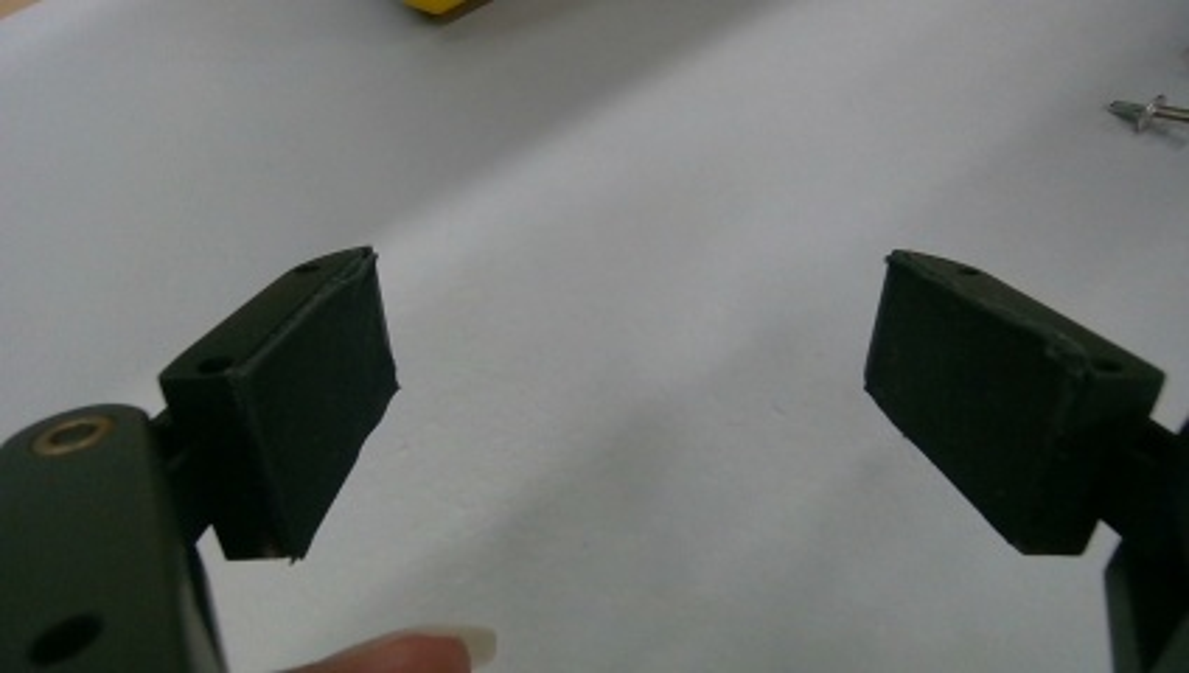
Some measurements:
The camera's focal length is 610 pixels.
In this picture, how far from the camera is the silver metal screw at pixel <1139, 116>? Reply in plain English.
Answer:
16.4 cm.
